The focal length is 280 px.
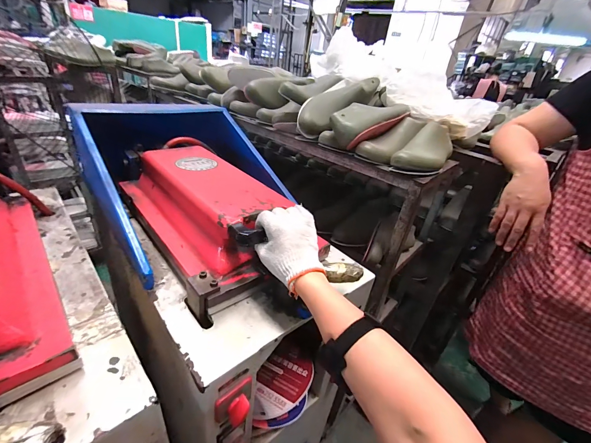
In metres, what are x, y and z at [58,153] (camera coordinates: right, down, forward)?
(-1.425, -0.411, 1.707)

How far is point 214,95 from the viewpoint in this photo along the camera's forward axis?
96.9 cm

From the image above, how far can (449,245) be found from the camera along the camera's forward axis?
32.32 inches

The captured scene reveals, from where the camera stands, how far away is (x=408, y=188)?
0.593 metres

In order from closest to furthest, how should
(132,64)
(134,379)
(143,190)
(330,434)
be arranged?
(134,379)
(143,190)
(330,434)
(132,64)

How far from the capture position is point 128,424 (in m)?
0.335

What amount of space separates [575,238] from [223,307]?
793 mm

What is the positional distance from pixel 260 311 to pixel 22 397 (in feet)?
1.009

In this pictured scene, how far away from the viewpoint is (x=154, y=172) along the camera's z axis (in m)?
0.679

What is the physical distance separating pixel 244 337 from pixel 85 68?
1.794 meters

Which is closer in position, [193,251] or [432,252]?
[193,251]

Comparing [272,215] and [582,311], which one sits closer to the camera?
[272,215]

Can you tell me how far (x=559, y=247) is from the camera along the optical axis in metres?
0.678

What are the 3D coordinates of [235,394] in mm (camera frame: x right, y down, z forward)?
(-90, 258, 423)

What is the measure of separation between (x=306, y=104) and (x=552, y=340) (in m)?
0.829

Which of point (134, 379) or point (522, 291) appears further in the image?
point (522, 291)

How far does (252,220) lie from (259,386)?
44.7cm

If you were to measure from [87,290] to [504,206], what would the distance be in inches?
33.16

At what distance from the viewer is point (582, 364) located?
2.147ft

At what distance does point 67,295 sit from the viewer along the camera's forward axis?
0.473 meters

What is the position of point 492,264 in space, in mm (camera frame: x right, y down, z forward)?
(729, 159, 1052)

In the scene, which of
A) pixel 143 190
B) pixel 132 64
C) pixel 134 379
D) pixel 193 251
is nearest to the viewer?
pixel 134 379

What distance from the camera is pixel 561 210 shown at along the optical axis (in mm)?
704
